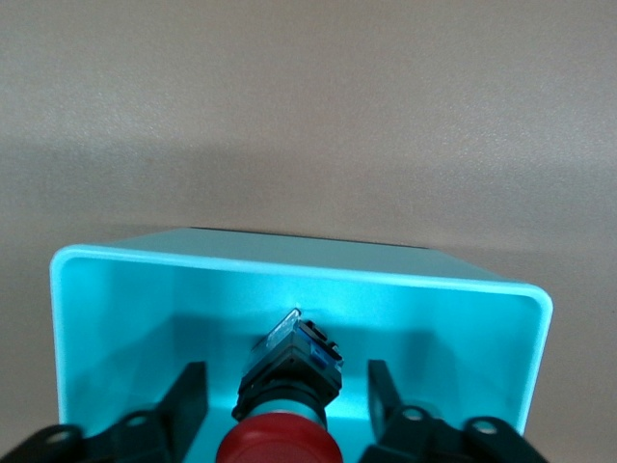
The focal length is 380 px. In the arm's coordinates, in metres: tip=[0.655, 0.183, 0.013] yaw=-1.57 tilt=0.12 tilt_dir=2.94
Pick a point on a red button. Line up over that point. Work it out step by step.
Red button: at (281, 442)
Where the gripper would land: (291, 352)
Error right in the image ~ 0.004 m
Error up in the image ~ 0.018 m, ignoring height (the point only appears below the landing spot because of the viewpoint)
Image right, in the arm's axes = (cos(yaw), sin(yaw)) = (cos(-1.57), sin(-1.57)) = (0.001, -1.000)
Image up, in the arm's axes = (-sin(yaw), cos(yaw)) = (1.000, 0.001)
Move = error right * image right + error up * image up = 0.004 * (0.001, -1.000) + 0.018 * (1.000, 0.001) = (0.018, -0.004) m
Target = tip + move = (0.655, 0.183) + (0.018, -0.004) = (0.673, 0.179) m
Length of the move = sqrt(0.018**2 + (-0.004)**2) = 0.018 m
Lined up to begin with (within 0.02 m)? 0.018 < 0.02, so yes
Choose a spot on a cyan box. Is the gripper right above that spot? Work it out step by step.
Cyan box: at (290, 265)
Where the gripper would land: (291, 352)
Error right in the image ~ 0.007 m
Error up in the image ~ 0.064 m
Image right, in the arm's axes = (cos(yaw), sin(yaw)) = (cos(-1.57), sin(-1.57)) = (0.001, -1.000)
Image up, in the arm's axes = (-sin(yaw), cos(yaw)) = (1.000, 0.001)
Move = error right * image right + error up * image up = 0.007 * (0.001, -1.000) + 0.064 * (1.000, 0.001) = (0.064, -0.007) m
Target = tip + move = (0.655, 0.183) + (0.064, -0.007) = (0.719, 0.176) m
Length of the move = sqrt(0.064**2 + (-0.007)**2) = 0.064 m
Lined up (within 0.02 m)? 0.064 >= 0.02, so no
